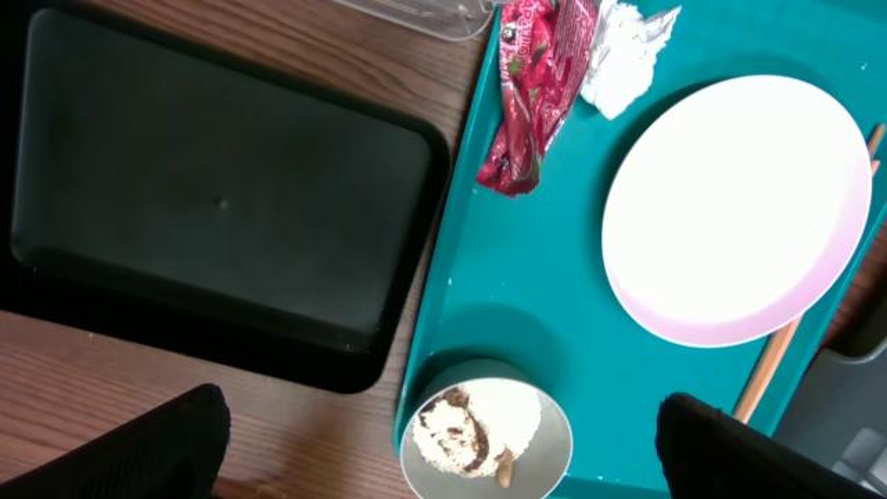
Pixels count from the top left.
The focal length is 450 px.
(1) Sweeping right in the camera image, does the gripper travel away from or toward the white tissue?
Solution: toward
(2) After a quarter turn to the left, which edge would the white tissue be closer to, the bottom or top?
Solution: top
